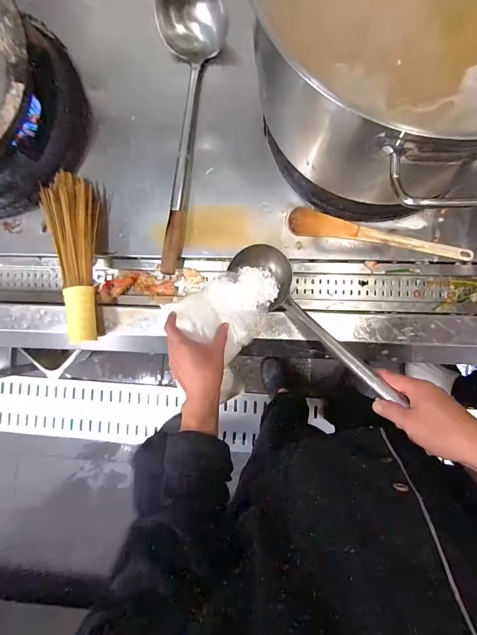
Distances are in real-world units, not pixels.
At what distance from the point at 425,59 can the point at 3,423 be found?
186.1 centimetres

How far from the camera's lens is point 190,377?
48.3cm

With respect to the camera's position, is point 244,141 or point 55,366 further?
point 55,366

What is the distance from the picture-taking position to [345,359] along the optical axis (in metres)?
0.46

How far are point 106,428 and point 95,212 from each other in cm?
108.9

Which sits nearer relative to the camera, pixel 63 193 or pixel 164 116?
pixel 63 193

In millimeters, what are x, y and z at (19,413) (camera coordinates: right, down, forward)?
(-950, 419, 1506)

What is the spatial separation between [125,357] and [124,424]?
291 millimetres

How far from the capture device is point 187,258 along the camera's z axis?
0.65 metres

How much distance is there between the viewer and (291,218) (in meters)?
0.62

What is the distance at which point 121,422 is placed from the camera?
1445 millimetres

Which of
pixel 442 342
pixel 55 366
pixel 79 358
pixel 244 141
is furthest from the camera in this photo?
pixel 79 358

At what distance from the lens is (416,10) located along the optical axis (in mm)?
335

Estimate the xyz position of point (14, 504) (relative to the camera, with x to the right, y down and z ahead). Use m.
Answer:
(-1.169, 0.984, 1.829)

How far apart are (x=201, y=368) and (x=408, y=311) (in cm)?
40.3

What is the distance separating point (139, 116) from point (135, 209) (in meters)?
0.18

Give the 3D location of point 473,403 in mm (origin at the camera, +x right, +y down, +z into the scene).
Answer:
(784, 287, 1068)

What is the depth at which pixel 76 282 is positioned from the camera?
23.65 inches

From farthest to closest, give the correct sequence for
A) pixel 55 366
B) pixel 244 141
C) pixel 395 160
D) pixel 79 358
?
pixel 79 358, pixel 55 366, pixel 244 141, pixel 395 160

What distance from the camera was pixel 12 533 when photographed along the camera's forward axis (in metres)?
1.82

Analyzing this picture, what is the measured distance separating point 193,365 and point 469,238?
0.55 m

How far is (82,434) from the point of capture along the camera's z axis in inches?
57.40

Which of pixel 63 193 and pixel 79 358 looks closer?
pixel 63 193
